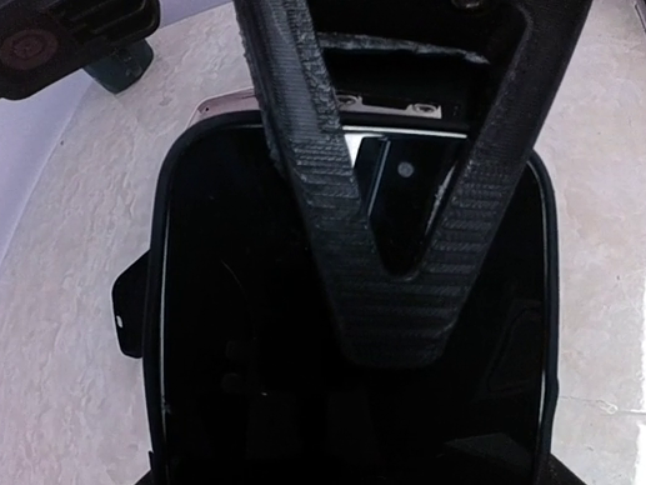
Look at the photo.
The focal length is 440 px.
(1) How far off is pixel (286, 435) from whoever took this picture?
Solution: 0.076 metres
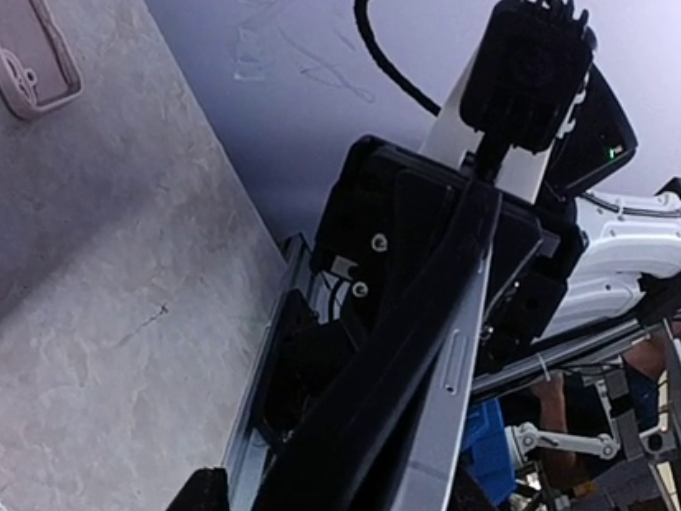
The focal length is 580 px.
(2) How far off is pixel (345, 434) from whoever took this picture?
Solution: 0.076 metres
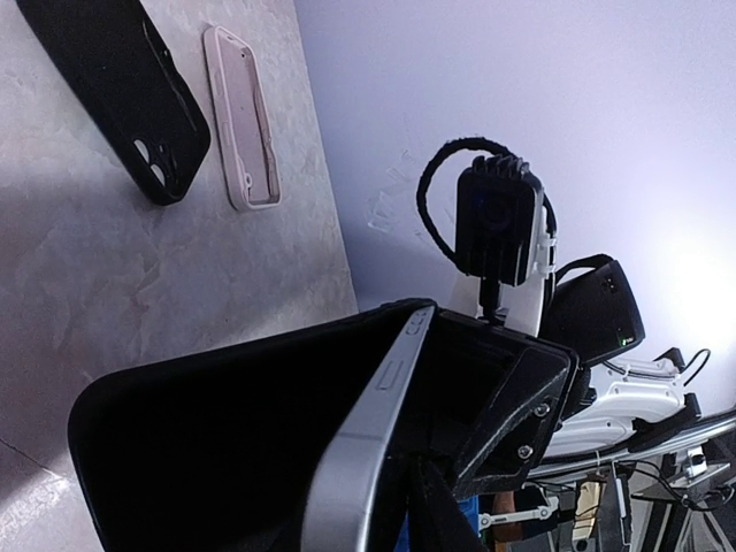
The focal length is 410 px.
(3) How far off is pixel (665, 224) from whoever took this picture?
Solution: 0.525 metres
